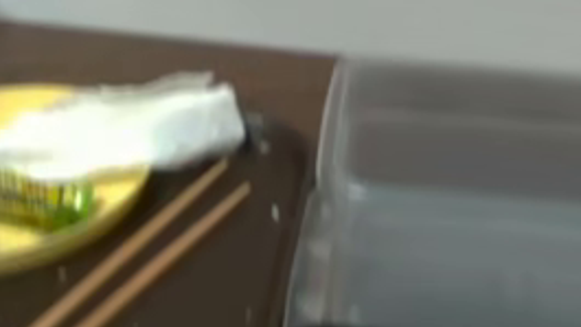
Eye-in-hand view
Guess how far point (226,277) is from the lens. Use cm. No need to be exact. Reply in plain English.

Looking through the camera, point (226,277) is about 38 centimetres away.

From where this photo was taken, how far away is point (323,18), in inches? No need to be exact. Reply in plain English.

Point (323,18) sits 24 inches from the camera.

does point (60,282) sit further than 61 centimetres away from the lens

nope

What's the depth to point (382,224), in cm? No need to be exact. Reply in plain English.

From the viewpoint of this photo, point (382,224) is 42 centimetres away.

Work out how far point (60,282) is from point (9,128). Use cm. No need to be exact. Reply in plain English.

distance from point (60,282) to point (9,128) is roughly 12 centimetres

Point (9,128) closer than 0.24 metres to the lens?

nope

